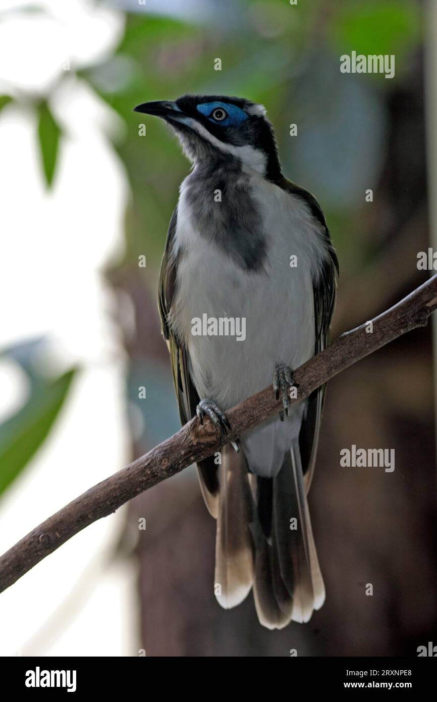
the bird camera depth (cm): 55.7
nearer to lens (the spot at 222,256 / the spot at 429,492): spot at 222,256
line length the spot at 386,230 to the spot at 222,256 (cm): 15.6
